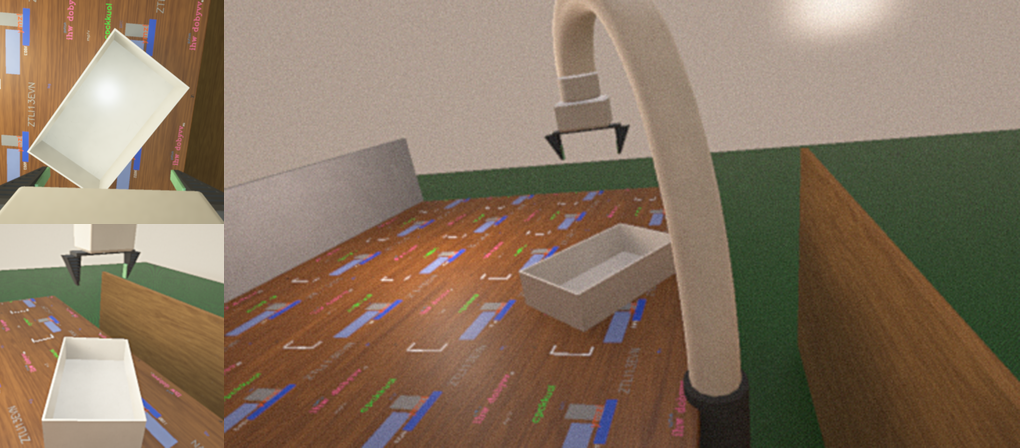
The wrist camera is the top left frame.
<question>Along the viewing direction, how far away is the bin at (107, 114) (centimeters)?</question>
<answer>43.2 cm</answer>
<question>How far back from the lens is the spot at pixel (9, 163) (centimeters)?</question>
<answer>45.1 cm</answer>
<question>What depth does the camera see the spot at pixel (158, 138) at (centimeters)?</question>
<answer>44.8 cm</answer>
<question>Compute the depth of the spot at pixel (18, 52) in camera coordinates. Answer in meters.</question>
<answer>0.408 m</answer>
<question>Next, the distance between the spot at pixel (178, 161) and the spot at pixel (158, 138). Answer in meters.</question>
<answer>0.081 m</answer>
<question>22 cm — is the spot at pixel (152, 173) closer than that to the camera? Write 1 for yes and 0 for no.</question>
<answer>0</answer>
